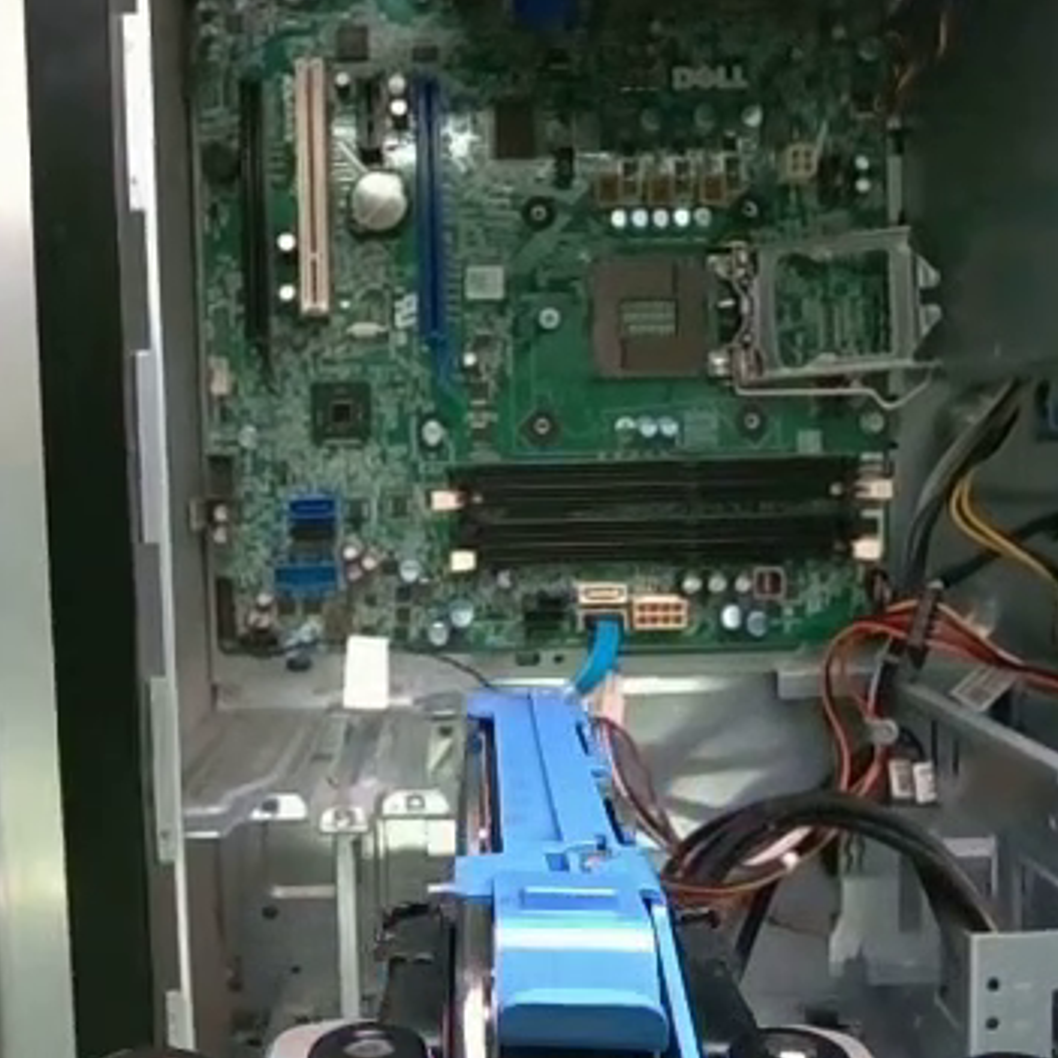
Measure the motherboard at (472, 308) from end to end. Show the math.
Real size ≈ 24.6 cm
Edges: (203, 308), (926, 308)
Apparent size = 926 − 203 = 723 px
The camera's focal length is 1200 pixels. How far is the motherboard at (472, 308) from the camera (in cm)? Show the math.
Distance from the camera = focal length × real size ÷ apparent size = 1200 × 24.6 ÷ 723 = 40.8 cm
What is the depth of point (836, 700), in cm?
42.9
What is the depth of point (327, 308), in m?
0.416
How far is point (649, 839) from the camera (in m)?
0.418
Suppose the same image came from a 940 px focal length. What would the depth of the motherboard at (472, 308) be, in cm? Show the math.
Distance from the camera = focal length × real size ÷ apparent size = 940 × 24.6 ÷ 723 = 32.0 cm
